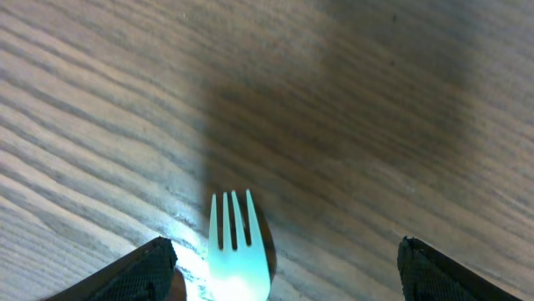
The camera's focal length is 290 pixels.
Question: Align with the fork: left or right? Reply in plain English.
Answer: left

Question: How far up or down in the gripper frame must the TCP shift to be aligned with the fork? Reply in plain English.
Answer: 0.027 meters down.

